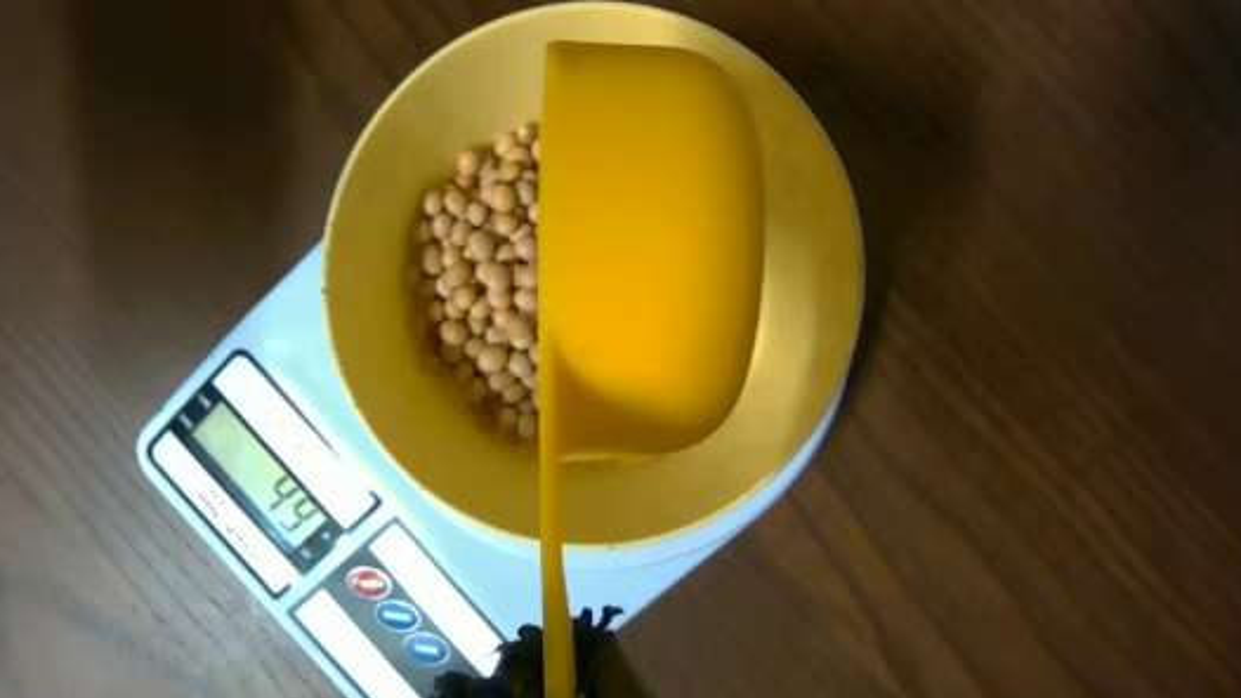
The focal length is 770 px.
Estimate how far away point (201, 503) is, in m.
0.257
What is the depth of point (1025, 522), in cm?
24.5
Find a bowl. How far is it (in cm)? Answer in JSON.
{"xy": [638, 503], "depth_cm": 18.6}
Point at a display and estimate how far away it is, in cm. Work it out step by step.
Location: (230, 444)
Edges: (206, 418), (312, 535)
Size in pixels = √((312 - 206)² + (535 - 418)²) = 158 px
True size ≈ 5.2 cm
Depth = focal length × true size / size in pixels = 770 × 5.2 / 158 = 25.3 cm
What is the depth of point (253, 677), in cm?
28.1
